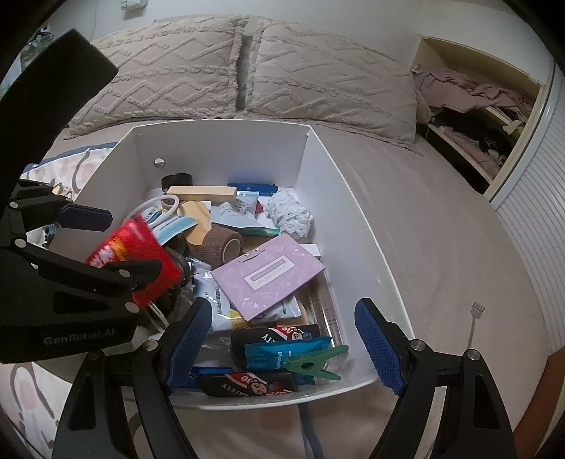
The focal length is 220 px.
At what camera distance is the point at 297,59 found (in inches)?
19.40

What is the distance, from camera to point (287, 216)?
0.262 m

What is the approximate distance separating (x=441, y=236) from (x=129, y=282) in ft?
1.685

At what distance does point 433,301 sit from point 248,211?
31.0cm

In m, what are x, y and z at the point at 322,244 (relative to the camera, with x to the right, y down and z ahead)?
(0.044, 0.002, 0.250)

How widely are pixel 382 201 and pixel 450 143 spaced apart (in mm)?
752

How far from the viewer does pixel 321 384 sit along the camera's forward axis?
0.520 feet

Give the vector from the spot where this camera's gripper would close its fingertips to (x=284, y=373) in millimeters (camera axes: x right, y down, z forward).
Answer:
(-1, 59, 10)

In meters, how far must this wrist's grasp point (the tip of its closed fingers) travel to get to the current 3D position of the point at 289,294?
0.063

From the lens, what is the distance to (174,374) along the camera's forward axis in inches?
2.40

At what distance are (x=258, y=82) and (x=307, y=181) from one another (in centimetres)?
47.2

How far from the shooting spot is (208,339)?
0.176 meters

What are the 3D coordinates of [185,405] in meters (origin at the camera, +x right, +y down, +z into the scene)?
(-0.046, 0.075, 0.072)

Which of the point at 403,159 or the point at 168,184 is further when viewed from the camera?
the point at 403,159

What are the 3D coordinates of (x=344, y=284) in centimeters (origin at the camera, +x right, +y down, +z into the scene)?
(5.7, 4.0, 19.9)

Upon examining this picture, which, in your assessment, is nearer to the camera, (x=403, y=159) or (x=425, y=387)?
(x=425, y=387)

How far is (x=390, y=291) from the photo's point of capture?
0.435 feet

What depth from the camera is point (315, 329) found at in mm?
186

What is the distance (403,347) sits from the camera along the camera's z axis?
0.068 meters

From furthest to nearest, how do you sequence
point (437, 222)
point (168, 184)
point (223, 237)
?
point (437, 222) > point (168, 184) > point (223, 237)

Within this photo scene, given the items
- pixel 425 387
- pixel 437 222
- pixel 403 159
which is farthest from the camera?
pixel 403 159

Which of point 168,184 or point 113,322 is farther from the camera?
point 168,184

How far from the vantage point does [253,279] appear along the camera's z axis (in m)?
0.199

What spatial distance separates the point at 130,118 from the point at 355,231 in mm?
753

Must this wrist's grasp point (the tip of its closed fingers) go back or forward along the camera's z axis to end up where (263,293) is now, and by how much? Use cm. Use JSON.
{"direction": "forward", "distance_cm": 5.9}

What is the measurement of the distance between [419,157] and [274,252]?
30.21 inches

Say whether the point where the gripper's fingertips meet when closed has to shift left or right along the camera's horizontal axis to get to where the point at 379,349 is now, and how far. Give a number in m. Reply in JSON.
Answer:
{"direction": "right", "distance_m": 0.039}
